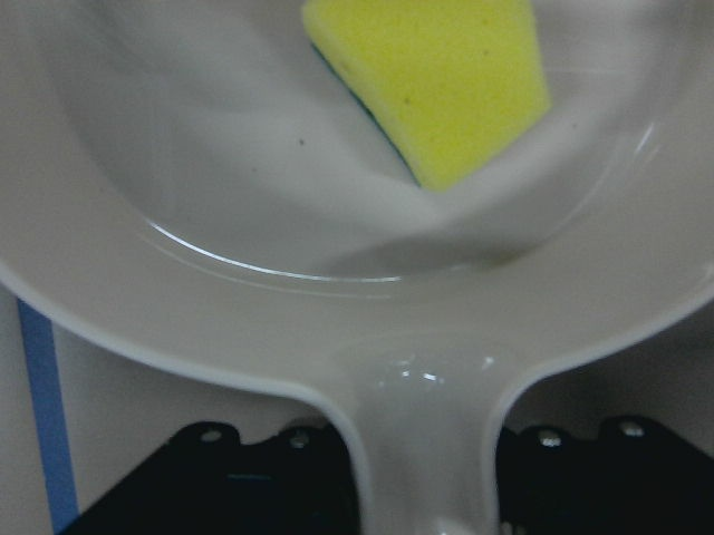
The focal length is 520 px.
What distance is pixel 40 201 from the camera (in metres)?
0.138

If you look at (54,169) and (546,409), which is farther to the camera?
(546,409)

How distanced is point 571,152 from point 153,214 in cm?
13.2

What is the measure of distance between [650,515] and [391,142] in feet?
0.389

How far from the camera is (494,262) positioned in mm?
172

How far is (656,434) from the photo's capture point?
0.326 feet

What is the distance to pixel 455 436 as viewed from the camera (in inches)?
4.34

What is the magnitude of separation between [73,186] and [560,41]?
15.2 centimetres

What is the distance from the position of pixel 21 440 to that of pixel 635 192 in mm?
215

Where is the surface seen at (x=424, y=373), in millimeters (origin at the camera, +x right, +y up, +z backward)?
(14, -26, -123)

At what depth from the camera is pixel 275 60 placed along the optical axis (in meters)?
0.157

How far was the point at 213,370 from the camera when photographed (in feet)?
0.455

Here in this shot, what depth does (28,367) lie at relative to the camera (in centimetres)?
16.6

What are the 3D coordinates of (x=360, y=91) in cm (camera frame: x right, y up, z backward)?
(-0.2, 5.2, -15.7)

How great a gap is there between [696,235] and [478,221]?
6.2 centimetres

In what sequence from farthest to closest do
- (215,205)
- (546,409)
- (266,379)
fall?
(546,409) → (215,205) → (266,379)

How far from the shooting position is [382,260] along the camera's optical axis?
6.65 inches

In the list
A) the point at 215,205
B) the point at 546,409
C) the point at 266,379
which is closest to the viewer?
the point at 266,379

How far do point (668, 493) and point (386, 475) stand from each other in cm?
5.1

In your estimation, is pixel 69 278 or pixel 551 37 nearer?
pixel 69 278

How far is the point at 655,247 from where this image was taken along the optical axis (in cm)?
15.3

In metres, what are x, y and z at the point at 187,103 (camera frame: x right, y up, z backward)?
(-0.052, 0.047, -0.151)

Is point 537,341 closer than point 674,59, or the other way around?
point 537,341
